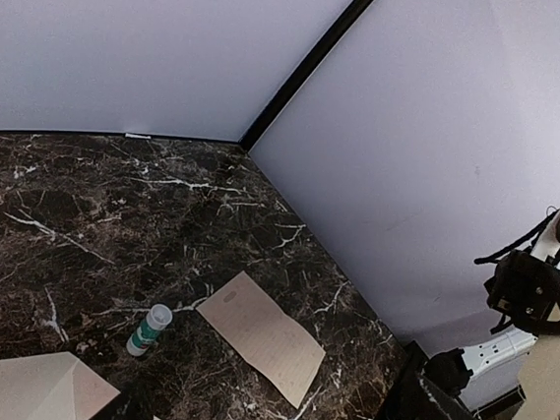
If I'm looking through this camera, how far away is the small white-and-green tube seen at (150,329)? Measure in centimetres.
Roughly 30.7 centimetres from the viewpoint.
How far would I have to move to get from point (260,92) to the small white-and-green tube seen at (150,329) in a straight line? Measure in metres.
Somewhere around 0.706 metres.
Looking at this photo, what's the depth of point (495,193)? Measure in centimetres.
Point (495,193) sits about 65.2 centimetres away.
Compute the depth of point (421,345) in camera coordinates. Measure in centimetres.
The depth is 76.4 centimetres.
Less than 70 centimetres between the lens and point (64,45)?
Yes
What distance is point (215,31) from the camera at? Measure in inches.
23.6 inches from the camera.
